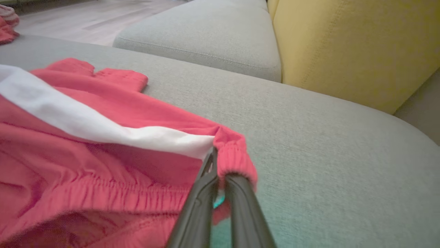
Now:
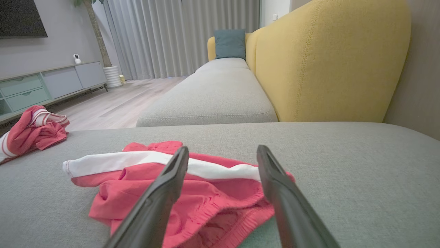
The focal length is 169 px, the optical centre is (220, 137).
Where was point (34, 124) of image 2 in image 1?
out of view
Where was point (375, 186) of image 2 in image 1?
[372, 195]
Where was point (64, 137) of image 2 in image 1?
[9, 39]
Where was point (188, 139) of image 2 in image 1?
[160, 75]
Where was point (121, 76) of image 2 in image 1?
out of view
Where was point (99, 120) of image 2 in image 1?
[81, 32]
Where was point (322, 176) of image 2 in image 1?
[313, 166]
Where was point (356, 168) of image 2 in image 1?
[357, 166]
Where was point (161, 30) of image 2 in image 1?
out of view
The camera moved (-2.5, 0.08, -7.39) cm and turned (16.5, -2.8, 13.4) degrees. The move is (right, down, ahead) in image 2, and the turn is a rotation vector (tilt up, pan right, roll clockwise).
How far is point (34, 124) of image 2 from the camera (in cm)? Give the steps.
Match in image 1: out of view, so can't triangulate
Estimated depth: about 40.2 cm
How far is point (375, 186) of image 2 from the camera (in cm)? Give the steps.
Match in image 1: (372, 195)
Lens distortion: too large to triangulate
Estimated depth: about 21.7 cm
